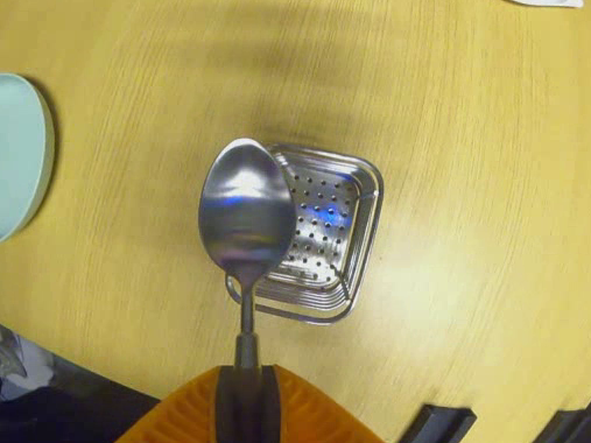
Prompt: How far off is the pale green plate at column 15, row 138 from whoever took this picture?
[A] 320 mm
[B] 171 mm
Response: [A]

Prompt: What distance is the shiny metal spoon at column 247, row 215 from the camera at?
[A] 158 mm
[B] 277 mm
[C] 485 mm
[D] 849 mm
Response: [A]

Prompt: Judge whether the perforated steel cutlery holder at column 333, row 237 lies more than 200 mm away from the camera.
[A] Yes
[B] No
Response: [A]

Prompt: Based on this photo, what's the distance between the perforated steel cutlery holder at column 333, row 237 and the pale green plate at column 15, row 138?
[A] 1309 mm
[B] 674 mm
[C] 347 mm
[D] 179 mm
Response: [C]

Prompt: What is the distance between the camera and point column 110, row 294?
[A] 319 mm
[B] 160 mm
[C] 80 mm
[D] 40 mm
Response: [A]

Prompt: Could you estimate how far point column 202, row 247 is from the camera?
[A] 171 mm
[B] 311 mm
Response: [B]

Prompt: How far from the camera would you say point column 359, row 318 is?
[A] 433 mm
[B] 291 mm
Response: [B]

